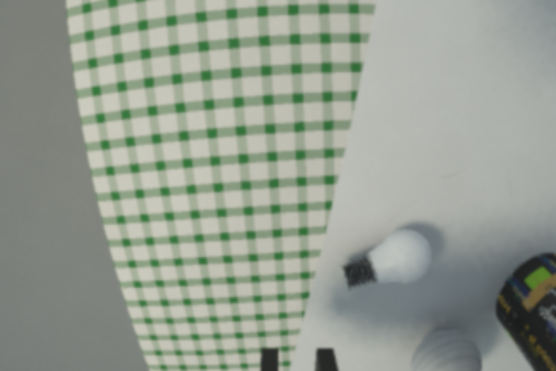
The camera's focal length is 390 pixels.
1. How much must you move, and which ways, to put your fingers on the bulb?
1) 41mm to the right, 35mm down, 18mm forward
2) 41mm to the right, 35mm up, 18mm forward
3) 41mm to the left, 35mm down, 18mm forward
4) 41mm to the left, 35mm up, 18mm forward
2) 41mm to the right, 35mm up, 18mm forward
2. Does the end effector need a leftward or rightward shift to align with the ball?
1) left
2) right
2) right
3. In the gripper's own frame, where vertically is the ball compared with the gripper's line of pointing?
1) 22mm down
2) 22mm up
1) 22mm down
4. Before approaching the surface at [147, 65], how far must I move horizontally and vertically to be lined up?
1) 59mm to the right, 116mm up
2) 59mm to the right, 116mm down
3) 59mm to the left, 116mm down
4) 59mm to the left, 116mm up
4) 59mm to the left, 116mm up
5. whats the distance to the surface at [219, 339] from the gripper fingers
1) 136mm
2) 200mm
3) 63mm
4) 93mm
3) 63mm
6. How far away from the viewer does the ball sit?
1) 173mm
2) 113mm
1) 173mm
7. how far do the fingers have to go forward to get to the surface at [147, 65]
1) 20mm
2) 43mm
1) 20mm
